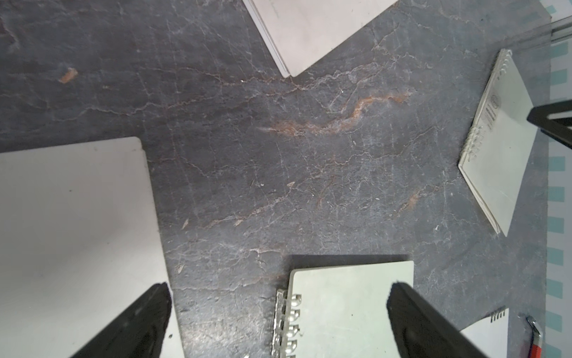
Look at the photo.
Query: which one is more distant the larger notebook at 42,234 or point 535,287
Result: point 535,287
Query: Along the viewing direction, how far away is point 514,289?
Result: 398 millimetres
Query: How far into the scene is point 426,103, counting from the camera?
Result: 269 millimetres
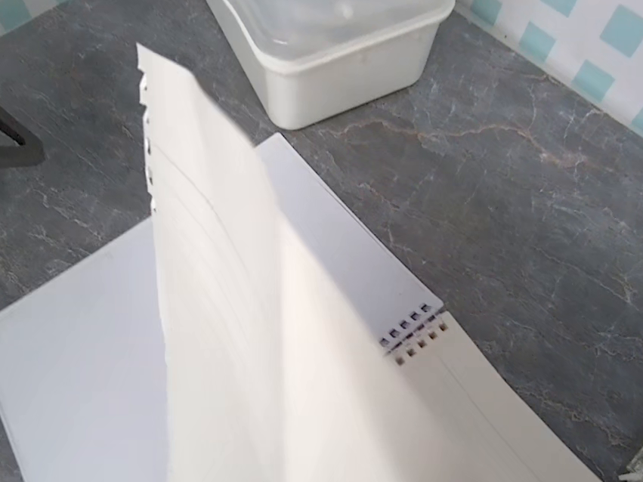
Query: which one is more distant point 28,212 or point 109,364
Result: point 28,212
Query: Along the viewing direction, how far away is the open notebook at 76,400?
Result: 305 millimetres
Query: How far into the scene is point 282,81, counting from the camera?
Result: 373 millimetres
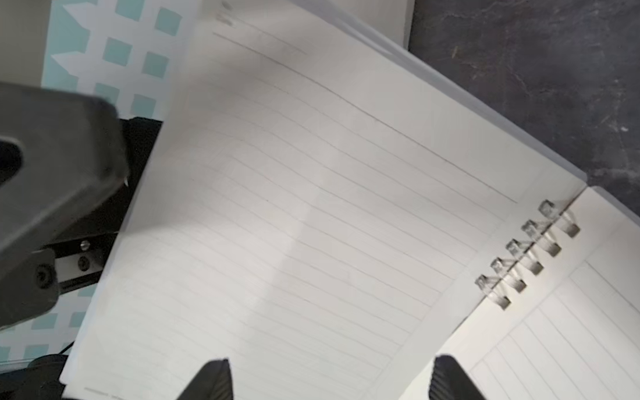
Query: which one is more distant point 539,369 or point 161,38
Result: point 161,38
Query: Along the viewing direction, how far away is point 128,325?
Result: 157 millimetres
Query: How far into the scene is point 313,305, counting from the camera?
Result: 158 millimetres
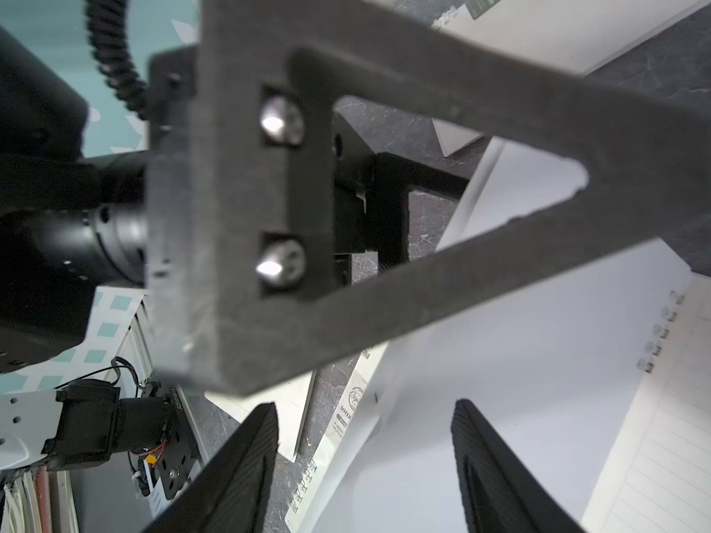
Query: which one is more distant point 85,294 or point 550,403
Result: point 550,403
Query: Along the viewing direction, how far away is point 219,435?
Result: 387 millimetres
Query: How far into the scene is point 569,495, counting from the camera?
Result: 172 millimetres
